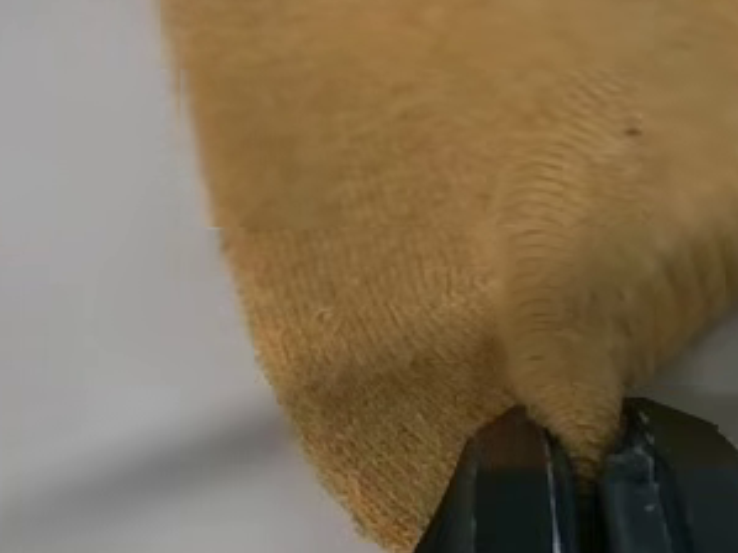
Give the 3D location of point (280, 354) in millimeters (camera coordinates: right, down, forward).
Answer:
(-9, 8, 101)

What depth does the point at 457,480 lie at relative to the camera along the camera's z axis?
0.078 m

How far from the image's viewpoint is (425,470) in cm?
9.3

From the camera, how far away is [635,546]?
0.218 feet

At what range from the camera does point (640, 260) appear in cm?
9.6

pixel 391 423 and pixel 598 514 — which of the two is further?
pixel 391 423

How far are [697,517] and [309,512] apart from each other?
44 mm

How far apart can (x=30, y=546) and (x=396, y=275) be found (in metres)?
0.049

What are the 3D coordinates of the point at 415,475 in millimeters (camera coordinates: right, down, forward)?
(5, 19, 93)

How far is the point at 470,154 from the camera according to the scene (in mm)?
107

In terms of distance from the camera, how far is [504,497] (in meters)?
0.073

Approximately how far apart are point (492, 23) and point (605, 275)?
0.121ft

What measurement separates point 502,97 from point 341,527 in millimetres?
50

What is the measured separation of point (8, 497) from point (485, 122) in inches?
2.63

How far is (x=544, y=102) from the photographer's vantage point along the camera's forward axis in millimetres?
108

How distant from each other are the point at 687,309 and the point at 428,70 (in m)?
0.041

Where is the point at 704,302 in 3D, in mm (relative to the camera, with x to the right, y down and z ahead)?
(34, 3, 96)

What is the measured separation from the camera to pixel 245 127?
115 mm

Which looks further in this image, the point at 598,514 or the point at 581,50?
the point at 581,50

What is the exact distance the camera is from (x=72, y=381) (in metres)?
0.114
